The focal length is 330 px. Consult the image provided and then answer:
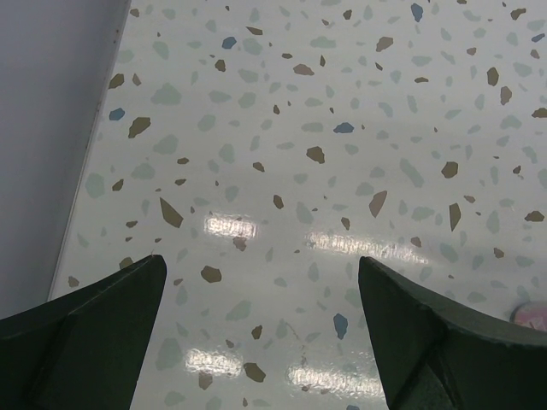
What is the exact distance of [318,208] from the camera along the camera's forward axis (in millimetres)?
311

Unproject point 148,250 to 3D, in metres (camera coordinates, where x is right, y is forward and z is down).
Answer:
(-0.118, 0.301, 0.039)

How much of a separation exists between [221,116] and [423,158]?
0.656 feet

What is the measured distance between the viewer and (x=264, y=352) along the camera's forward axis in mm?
289

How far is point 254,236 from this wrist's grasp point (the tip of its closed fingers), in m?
0.158

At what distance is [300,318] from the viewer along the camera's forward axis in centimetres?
29.5

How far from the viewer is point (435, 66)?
1.110 ft

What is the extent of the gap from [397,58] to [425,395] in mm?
335

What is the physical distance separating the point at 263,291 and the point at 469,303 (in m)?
0.188

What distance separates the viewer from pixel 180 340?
0.948 feet

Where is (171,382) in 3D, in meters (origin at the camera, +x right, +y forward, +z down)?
(-0.092, 0.283, 0.150)

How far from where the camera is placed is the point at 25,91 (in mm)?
264

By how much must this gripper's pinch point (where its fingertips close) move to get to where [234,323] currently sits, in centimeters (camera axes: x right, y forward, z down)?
(-3.1, 14.5, 7.7)

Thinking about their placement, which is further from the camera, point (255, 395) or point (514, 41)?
point (514, 41)

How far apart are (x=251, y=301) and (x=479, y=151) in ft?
0.865

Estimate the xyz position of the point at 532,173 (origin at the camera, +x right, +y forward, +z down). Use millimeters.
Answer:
(248, 323, -33)

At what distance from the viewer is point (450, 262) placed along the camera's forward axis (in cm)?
30.7

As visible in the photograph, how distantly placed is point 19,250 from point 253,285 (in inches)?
7.81

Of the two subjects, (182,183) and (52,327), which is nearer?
(52,327)

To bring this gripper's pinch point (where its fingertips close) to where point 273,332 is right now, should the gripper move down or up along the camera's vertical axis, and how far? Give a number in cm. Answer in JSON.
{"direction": "down", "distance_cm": 8.5}

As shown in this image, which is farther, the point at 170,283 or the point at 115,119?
the point at 115,119

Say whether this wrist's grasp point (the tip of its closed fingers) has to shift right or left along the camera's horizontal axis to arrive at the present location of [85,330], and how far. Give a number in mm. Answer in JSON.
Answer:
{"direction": "left", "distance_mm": 42}

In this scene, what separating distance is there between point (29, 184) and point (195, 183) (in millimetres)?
137

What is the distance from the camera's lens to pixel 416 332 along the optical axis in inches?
3.43

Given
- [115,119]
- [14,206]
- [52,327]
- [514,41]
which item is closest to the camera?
[52,327]

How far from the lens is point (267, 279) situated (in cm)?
30.0

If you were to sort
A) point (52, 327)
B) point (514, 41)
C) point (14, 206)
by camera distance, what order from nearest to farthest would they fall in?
point (52, 327) < point (14, 206) < point (514, 41)
